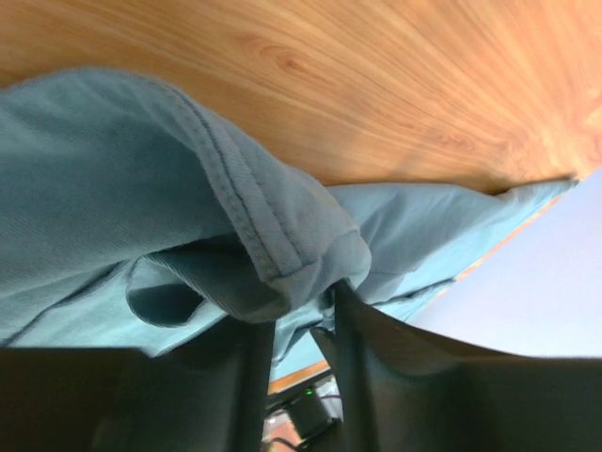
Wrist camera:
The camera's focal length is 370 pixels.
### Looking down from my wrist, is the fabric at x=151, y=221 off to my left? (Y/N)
Y.

